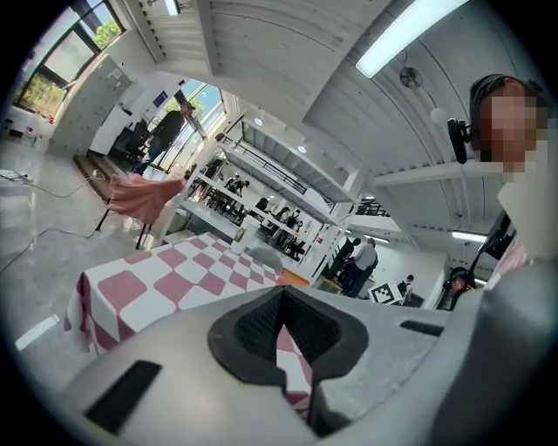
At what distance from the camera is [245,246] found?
0.637 metres

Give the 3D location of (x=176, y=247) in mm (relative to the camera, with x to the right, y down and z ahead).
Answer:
(-337, 85, 358)

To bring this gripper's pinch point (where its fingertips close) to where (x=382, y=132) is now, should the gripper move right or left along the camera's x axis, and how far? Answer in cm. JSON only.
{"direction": "right", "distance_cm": 151.9}

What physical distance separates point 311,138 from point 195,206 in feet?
7.306

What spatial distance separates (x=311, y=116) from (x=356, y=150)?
1.048m

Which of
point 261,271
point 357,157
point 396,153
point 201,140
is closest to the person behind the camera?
point 261,271

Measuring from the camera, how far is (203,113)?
4647 millimetres

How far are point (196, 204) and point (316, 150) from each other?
707.7 centimetres

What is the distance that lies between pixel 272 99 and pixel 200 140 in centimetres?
598.0

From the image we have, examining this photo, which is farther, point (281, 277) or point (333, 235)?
point (333, 235)

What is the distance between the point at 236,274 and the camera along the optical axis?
447 millimetres

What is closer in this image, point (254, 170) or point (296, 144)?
point (254, 170)

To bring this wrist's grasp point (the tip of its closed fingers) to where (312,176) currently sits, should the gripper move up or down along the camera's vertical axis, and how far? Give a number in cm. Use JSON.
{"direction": "up", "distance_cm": 72.7}

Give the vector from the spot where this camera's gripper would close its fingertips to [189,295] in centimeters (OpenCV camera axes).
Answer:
(-20.7, 11.0, 12.3)

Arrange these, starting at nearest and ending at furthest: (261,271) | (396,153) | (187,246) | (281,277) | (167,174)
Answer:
1. (187,246)
2. (281,277)
3. (261,271)
4. (396,153)
5. (167,174)

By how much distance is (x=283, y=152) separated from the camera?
66.86 inches

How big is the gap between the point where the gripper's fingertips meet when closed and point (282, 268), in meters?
0.889

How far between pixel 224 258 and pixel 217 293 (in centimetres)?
22.7

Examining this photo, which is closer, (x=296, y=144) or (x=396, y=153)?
(x=396, y=153)

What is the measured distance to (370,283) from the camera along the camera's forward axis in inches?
157.69

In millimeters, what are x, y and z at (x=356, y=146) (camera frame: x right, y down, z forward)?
(1400, -1396, 2067)

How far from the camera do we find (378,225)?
3953 mm

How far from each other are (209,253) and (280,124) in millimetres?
8324

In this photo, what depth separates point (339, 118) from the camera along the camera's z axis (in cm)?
172.9

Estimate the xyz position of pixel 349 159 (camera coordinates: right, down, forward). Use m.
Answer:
(1.325, -1.201, 2.258)

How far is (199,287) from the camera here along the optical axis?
0.277 m

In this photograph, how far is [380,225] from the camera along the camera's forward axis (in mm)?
3898
